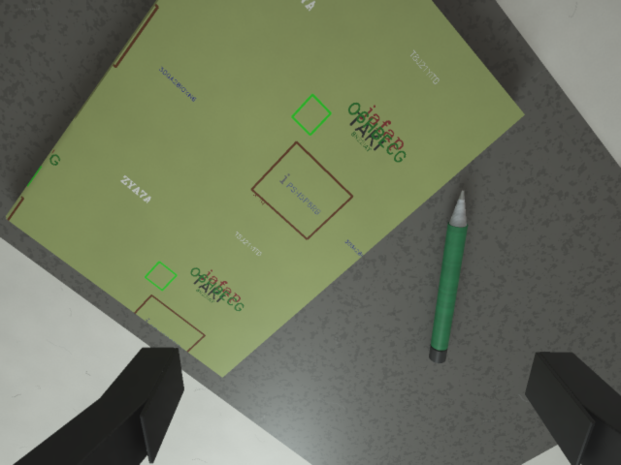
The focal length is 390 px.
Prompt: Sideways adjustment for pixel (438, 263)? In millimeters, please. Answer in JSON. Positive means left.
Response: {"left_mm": -51}

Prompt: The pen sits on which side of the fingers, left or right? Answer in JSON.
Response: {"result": "right"}

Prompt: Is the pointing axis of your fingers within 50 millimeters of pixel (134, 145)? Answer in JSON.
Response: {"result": false}

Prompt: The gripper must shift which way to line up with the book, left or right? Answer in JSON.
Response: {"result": "left"}

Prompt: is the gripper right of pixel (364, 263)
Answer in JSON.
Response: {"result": false}

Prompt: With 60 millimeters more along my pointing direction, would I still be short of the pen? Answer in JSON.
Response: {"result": true}

